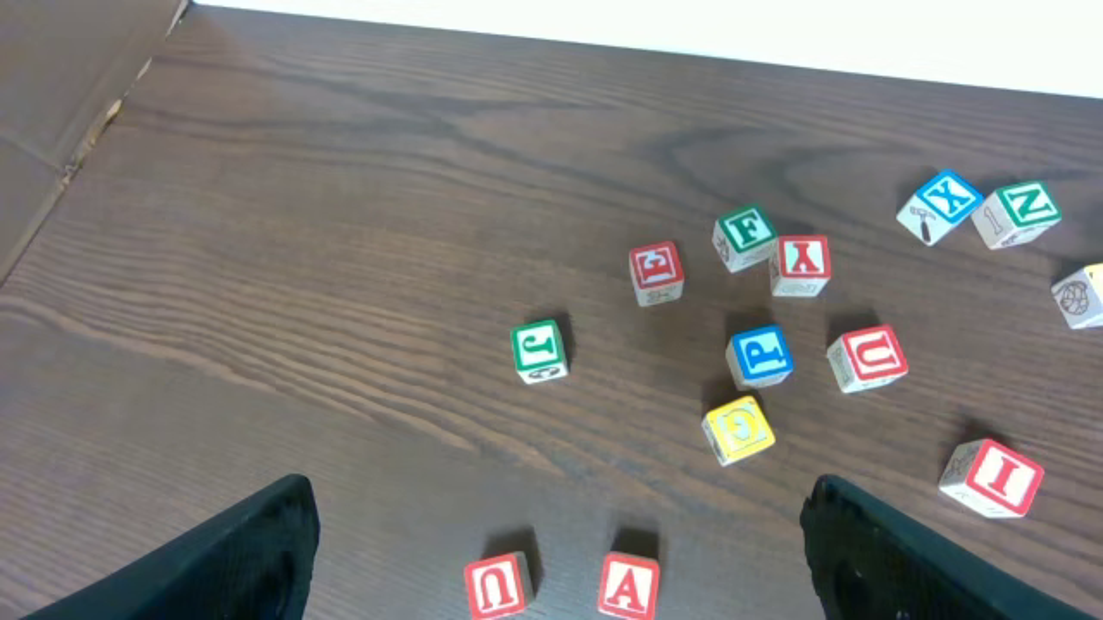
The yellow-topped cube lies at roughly 12.7 inches from the camera.
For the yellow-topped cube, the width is 1.4 inches.
